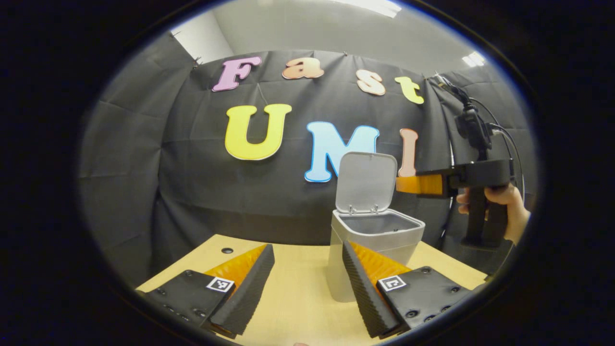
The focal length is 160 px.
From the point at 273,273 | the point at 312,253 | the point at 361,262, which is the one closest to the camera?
the point at 361,262

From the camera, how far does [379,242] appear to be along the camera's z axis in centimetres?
27.6

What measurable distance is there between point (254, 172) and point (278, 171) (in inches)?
5.08

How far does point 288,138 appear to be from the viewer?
76.2 centimetres

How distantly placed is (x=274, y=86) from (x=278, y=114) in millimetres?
237

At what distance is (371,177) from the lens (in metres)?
0.535

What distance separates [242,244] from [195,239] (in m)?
0.421

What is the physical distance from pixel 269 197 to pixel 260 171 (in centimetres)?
15.6

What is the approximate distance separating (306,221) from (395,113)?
92.7cm

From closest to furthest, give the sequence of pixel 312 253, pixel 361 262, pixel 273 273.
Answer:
pixel 361 262 < pixel 273 273 < pixel 312 253

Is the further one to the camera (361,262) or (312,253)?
(312,253)

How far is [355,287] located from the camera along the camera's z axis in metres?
0.079

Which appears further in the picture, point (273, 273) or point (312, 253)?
point (312, 253)

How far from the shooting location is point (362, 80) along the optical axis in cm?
76.8

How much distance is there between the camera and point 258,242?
2.540 feet

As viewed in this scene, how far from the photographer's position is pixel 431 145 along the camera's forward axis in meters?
0.803

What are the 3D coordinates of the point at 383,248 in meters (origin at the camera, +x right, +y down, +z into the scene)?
(0.170, 0.179, 0.276)

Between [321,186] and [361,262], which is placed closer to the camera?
[361,262]

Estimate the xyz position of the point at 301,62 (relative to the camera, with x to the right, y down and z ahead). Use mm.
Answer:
(-33, -878, 763)

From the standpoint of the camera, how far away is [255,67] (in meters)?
0.743

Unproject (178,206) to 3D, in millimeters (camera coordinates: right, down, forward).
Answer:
(-864, 227, 748)

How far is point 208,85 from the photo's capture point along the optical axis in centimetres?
73.2

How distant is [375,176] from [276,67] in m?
0.961
